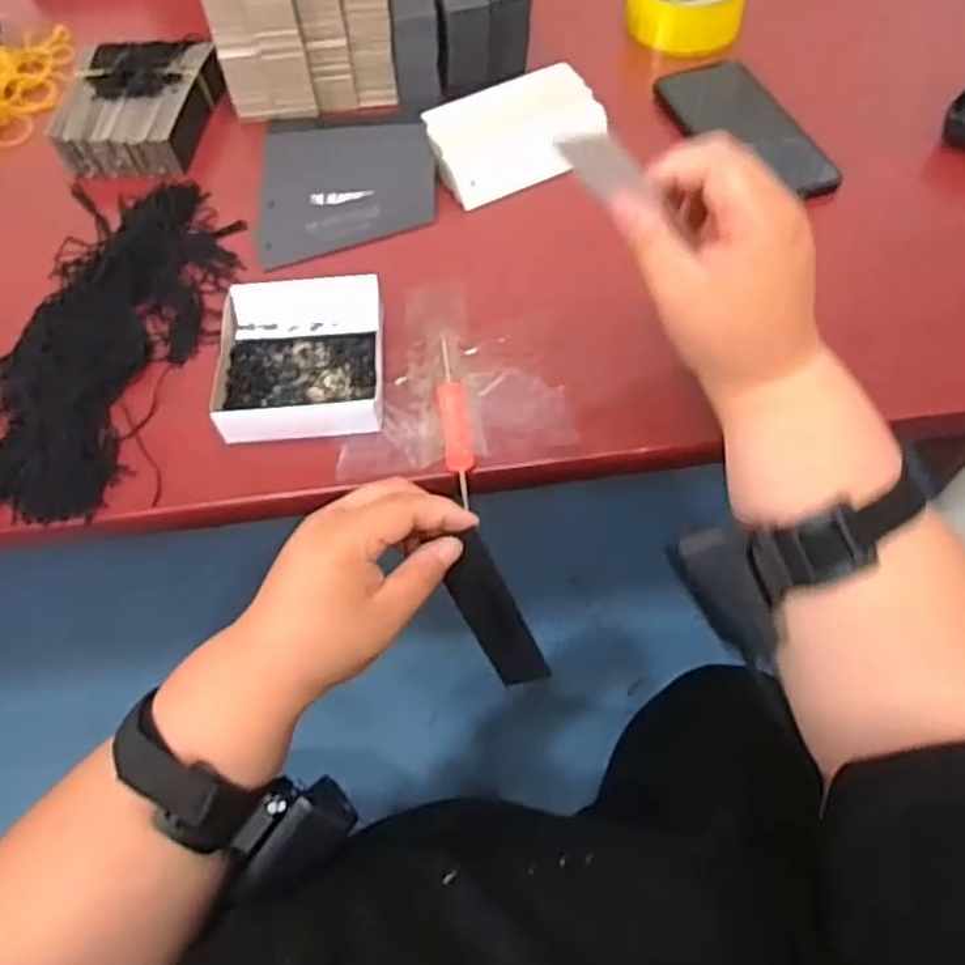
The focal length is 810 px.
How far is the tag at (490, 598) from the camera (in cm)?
45.7
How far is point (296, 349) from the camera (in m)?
0.495
